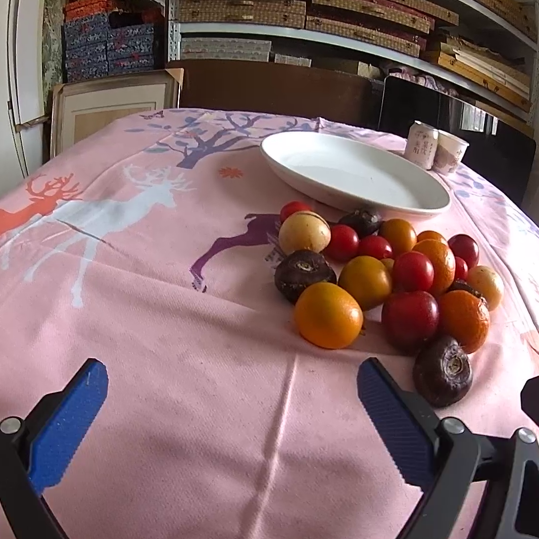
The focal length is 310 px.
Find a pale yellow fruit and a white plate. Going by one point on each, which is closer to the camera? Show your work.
Pale yellow fruit: pixel (305, 231), depth: about 21.7 cm
White plate: pixel (349, 175), depth: about 38.6 cm
Depths: 21.7 < 38.6
Closer: pale yellow fruit
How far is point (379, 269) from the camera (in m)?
0.18
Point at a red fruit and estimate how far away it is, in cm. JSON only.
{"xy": [413, 271], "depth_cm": 17.5}
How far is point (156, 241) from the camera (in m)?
0.25
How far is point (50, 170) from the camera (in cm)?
35.2
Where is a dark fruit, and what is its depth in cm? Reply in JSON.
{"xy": [443, 369], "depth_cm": 13.5}
